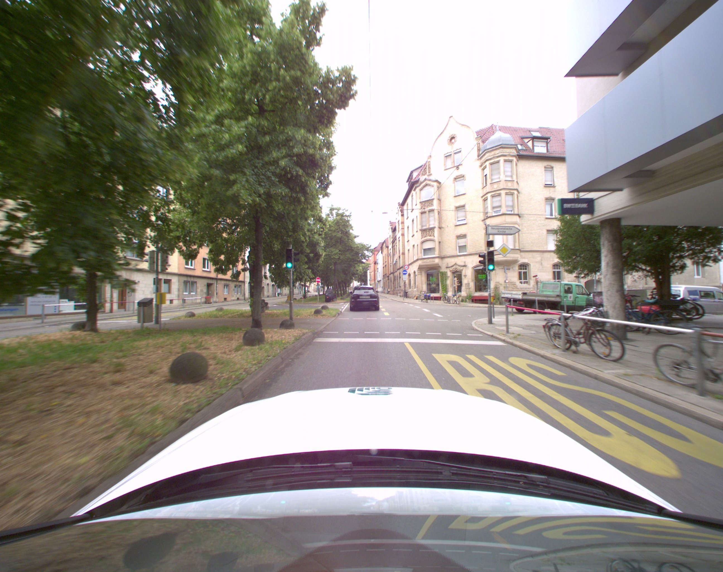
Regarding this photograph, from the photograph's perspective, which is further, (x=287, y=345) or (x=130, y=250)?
(x=287, y=345)

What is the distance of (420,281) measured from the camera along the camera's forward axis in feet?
109

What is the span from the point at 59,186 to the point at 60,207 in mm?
872

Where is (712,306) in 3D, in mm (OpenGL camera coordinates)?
(23317, -1471, -18212)

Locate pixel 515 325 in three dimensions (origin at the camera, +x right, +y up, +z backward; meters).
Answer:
(5.76, -1.56, -10.47)

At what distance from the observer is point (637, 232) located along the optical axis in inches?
417

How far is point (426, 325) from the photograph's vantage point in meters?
10.9

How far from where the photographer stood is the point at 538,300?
16.7m

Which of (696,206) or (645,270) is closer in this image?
(696,206)

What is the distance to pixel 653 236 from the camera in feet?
32.7

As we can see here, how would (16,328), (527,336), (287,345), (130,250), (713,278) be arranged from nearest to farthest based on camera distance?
(130,250) → (287,345) → (527,336) → (16,328) → (713,278)

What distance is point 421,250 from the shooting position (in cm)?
3245

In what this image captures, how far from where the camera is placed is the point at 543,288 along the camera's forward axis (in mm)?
18308

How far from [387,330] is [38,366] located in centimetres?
789

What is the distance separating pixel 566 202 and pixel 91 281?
10306 millimetres

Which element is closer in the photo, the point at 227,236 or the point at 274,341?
the point at 274,341

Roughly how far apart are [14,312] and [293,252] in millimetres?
15840

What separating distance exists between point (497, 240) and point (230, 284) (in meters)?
33.8

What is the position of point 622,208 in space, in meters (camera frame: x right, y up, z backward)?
(6.49, 1.89, -6.85)

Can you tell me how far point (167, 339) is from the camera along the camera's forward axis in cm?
678

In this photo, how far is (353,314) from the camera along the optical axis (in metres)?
15.0

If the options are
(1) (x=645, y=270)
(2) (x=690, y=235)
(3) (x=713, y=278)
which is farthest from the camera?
(3) (x=713, y=278)

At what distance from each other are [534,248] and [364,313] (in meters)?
21.7
